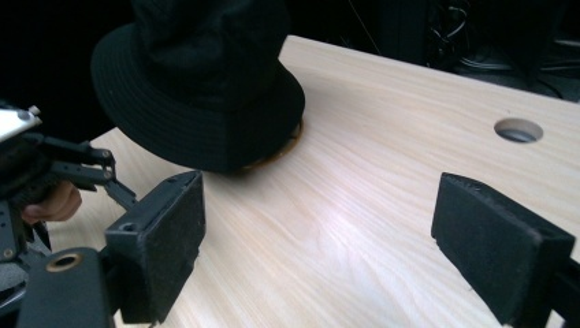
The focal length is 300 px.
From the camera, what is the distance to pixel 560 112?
0.37 metres

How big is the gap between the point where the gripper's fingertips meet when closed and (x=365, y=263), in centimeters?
20.6

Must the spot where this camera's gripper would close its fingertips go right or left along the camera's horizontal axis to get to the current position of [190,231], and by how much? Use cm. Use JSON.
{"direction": "left", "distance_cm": 3.7}

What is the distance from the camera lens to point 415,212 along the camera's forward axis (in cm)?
31.4

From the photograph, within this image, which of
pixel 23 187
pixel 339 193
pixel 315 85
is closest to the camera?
pixel 23 187

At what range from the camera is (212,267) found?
32.0cm

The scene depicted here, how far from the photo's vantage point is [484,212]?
74 millimetres

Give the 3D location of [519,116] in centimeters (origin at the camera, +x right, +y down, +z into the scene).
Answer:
(29.6, -6.1, 38.0)

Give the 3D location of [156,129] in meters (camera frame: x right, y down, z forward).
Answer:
(-0.147, -0.038, 0.328)

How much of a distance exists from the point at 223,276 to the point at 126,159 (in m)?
0.31

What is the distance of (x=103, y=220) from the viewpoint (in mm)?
408

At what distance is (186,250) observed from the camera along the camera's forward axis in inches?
3.24

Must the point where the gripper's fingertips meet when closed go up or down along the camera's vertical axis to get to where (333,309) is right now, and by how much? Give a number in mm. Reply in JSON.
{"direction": "down", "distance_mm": 123}

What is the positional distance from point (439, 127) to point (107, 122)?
3.830 ft

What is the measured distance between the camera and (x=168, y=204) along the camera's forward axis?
74mm

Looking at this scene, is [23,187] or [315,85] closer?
[23,187]

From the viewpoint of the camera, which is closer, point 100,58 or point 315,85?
point 100,58

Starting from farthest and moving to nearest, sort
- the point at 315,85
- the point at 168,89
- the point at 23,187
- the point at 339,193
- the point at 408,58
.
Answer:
the point at 408,58 → the point at 315,85 → the point at 339,193 → the point at 168,89 → the point at 23,187

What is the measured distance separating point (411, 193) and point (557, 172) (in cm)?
15.0

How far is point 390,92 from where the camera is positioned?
478mm

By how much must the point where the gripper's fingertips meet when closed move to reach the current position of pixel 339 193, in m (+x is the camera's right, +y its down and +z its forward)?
(0.051, 0.029, 0.241)

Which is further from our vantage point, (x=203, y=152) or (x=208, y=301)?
(x=203, y=152)

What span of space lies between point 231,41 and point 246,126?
92mm

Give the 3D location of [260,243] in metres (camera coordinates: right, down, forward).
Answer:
(-0.032, 0.088, 0.327)

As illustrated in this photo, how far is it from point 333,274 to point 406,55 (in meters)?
1.39

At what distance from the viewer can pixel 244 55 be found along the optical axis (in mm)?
292

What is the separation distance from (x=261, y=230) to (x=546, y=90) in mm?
1675
